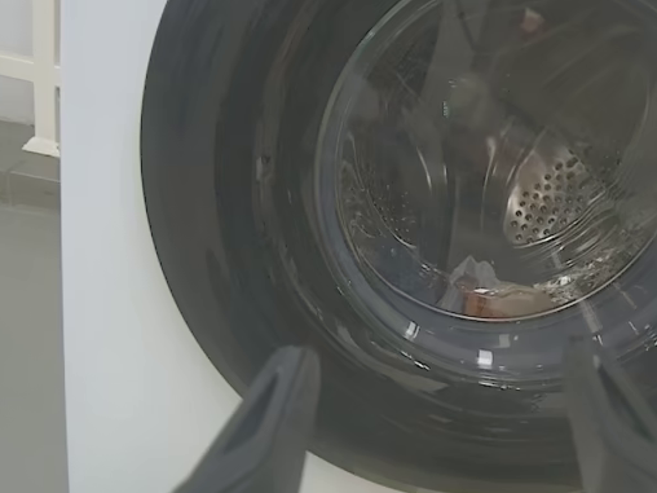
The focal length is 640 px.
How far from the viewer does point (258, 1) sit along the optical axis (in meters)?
0.337

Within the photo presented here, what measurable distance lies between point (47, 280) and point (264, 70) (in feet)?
2.623

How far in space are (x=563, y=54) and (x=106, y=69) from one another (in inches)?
10.75

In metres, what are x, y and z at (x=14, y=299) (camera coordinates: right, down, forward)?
(-0.439, 0.075, 0.996)

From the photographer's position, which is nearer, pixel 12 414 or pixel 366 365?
pixel 366 365

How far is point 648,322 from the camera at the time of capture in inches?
17.27

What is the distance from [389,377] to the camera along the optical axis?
1.438 ft

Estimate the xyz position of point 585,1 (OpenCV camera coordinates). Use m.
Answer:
(0.151, -0.146, 0.352)

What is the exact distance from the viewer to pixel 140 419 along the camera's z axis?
495 millimetres

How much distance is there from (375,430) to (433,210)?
158mm

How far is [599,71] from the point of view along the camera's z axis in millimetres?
376

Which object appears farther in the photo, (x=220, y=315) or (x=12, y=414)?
(x=12, y=414)

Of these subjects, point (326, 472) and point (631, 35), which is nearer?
point (631, 35)

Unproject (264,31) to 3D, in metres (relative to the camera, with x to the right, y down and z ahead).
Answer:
(-0.033, -0.115, 0.350)

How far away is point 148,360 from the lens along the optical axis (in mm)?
472

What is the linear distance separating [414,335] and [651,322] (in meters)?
0.178

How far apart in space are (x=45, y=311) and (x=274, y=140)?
0.711 m

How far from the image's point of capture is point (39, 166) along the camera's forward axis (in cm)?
121.8

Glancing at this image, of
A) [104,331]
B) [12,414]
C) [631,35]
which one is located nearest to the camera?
[631,35]

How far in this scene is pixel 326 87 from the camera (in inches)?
15.20

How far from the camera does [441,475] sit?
0.445 m

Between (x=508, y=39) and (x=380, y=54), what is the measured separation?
3.15 inches

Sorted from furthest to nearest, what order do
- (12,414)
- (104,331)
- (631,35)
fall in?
(12,414) > (104,331) > (631,35)
